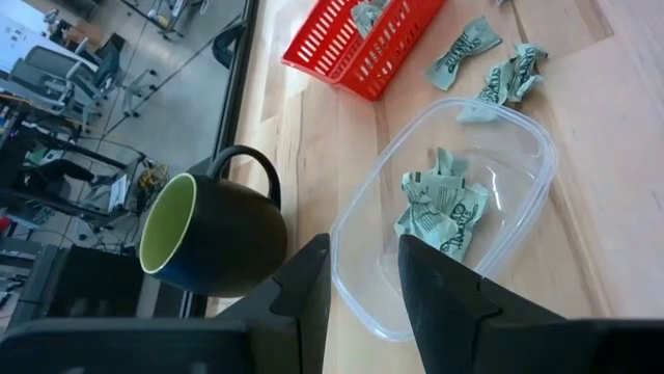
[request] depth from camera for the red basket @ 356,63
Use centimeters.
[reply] 28.0 cm or so.
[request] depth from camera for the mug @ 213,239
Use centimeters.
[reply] 25.3 cm or so.
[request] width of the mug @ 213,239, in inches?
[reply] About 4.7 in across.
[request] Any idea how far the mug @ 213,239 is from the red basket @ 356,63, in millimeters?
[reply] approx 182 mm
